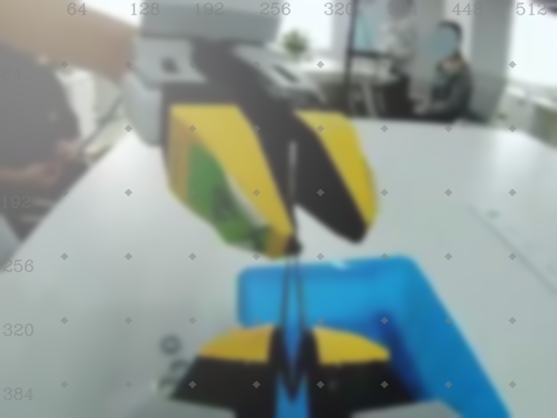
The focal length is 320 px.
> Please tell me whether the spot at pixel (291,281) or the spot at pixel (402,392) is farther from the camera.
spot at pixel (291,281)
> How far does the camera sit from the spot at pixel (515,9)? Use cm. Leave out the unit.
308.9
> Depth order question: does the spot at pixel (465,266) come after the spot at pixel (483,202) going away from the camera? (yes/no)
no
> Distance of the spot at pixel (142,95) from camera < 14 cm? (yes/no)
yes
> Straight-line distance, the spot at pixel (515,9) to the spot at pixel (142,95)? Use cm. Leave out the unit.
562.3
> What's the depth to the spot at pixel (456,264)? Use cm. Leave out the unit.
27.8
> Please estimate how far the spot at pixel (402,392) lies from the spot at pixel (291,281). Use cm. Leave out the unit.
13.9
